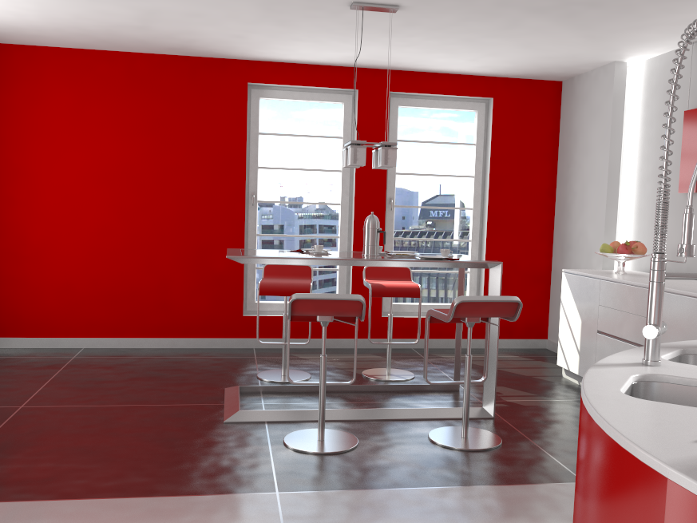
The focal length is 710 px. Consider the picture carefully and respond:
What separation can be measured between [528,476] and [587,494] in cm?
211

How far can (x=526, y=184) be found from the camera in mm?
6847

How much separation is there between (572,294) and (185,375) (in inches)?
120

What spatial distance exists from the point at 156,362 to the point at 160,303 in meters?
0.75

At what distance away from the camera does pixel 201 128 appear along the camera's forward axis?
20.7 feet

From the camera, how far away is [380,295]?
536 cm

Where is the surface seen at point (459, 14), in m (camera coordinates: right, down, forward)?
(0.73, -1.63, 4.70)

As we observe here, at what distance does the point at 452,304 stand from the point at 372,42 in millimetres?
2663

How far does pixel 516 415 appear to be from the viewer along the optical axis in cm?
458

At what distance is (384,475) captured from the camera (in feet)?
11.3

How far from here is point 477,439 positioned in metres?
4.02

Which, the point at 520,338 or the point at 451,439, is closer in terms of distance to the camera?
the point at 451,439

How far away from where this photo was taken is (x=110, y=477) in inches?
131

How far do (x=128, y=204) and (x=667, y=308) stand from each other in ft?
14.5

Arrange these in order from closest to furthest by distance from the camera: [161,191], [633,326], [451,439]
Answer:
[451,439] < [633,326] < [161,191]

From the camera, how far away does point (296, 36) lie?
5.43m

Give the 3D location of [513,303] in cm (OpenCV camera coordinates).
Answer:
(90, 23, 384)

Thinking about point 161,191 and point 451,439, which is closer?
point 451,439

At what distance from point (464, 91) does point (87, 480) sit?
4.87m

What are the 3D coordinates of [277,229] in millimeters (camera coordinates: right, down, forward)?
(-663, -297, 6612)

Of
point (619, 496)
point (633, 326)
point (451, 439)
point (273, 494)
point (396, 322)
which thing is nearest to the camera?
point (619, 496)

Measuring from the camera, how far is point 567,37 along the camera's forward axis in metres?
5.18

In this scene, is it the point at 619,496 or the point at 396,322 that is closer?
the point at 619,496
